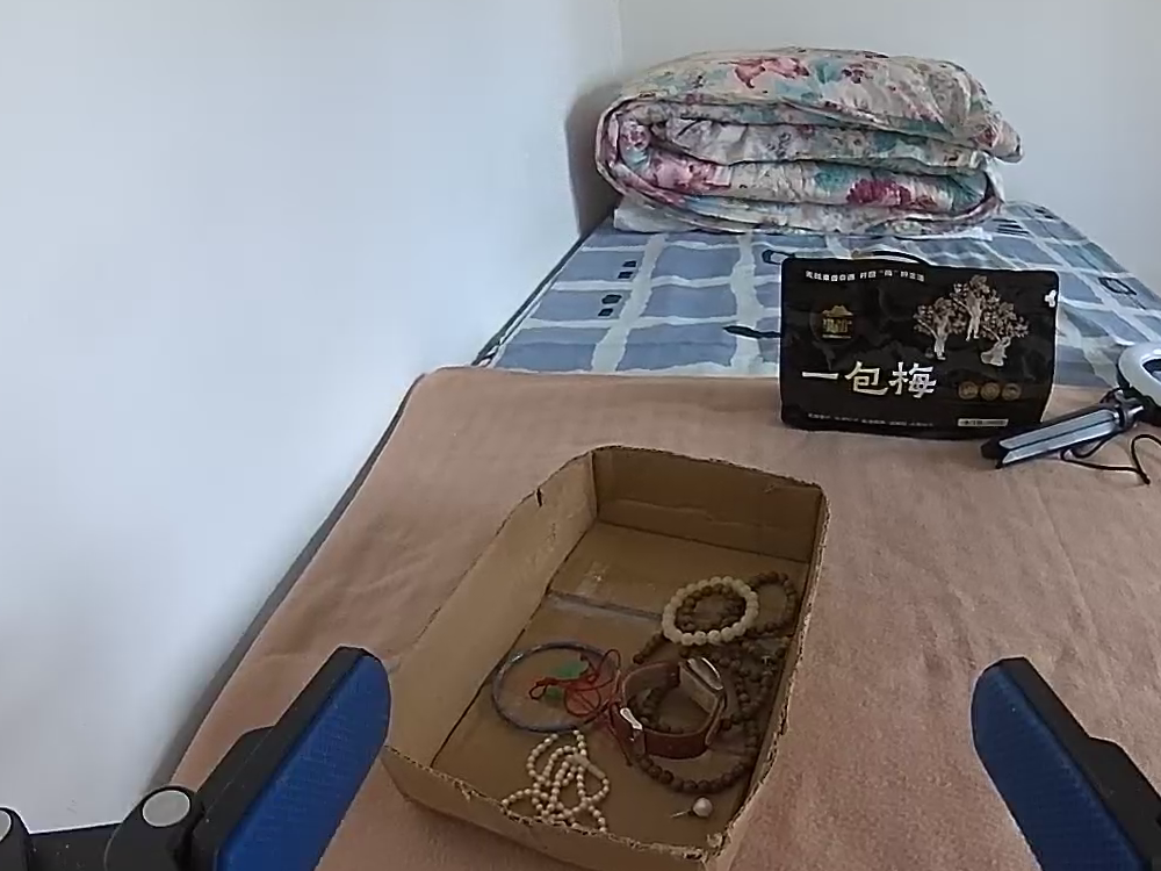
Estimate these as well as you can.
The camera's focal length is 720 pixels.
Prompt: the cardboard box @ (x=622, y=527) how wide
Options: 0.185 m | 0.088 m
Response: 0.185 m

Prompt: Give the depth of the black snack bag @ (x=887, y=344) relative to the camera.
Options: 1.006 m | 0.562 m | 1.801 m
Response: 0.562 m

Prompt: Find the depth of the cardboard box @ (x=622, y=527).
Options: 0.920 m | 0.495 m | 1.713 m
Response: 0.495 m

